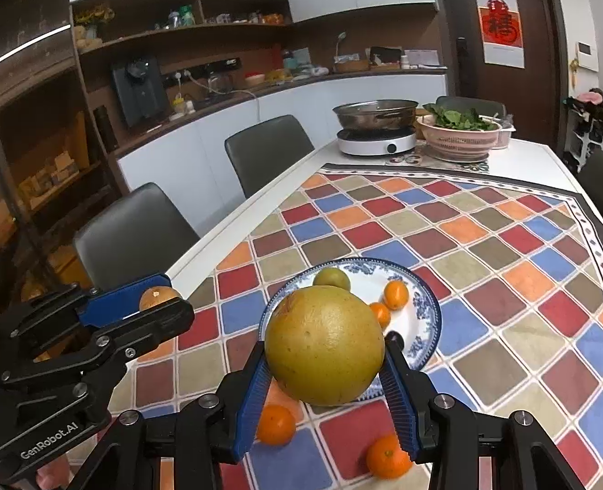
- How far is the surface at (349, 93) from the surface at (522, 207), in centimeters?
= 168.7
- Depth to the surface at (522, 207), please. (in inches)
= 17.5
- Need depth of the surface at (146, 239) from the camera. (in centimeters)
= 81.3
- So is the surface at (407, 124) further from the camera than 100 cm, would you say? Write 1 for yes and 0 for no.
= 0
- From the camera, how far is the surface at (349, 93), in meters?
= 1.792
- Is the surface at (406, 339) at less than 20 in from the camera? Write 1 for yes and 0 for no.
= 1
